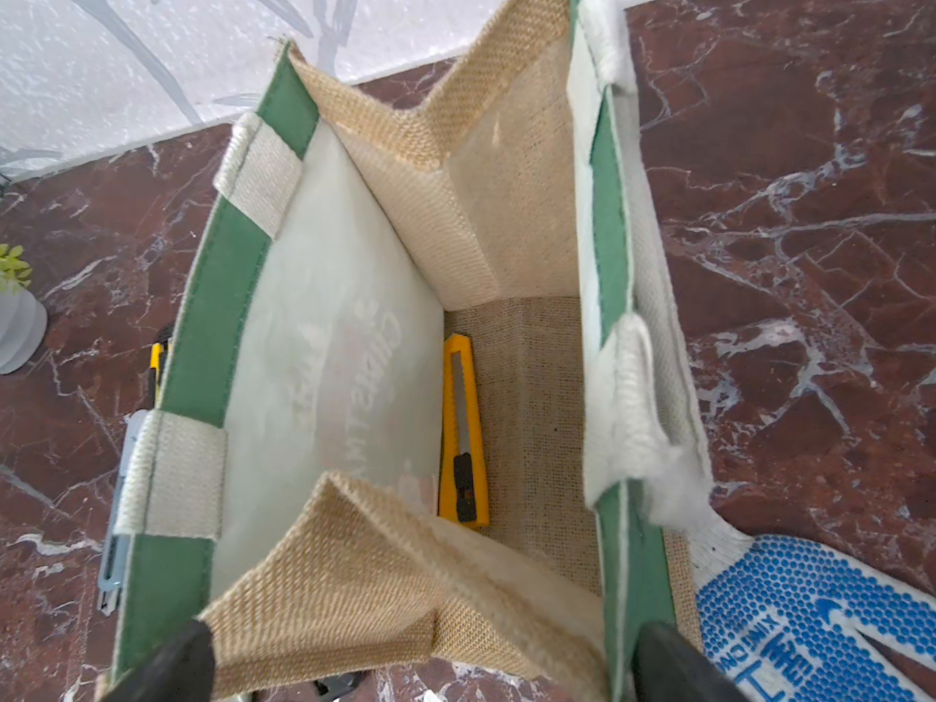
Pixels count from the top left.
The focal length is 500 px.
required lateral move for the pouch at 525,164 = Right
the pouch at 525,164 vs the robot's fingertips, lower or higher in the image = Higher
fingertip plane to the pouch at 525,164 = 8 in
